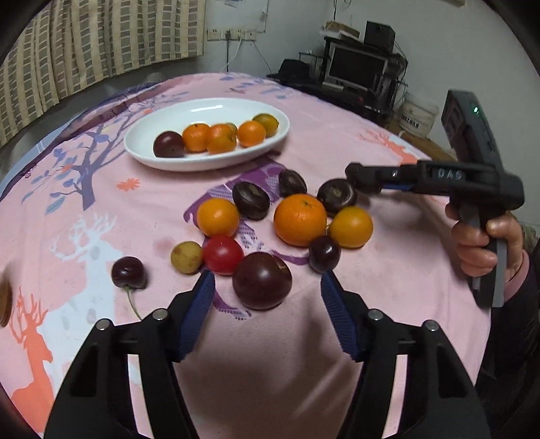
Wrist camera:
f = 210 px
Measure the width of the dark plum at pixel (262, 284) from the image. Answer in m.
0.038 meters
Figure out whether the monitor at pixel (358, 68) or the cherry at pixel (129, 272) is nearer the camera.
The cherry
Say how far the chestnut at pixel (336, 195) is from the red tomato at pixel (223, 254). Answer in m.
0.115 meters
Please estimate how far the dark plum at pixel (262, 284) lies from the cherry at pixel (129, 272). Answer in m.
0.098 meters
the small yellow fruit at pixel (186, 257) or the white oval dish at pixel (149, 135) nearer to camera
The small yellow fruit
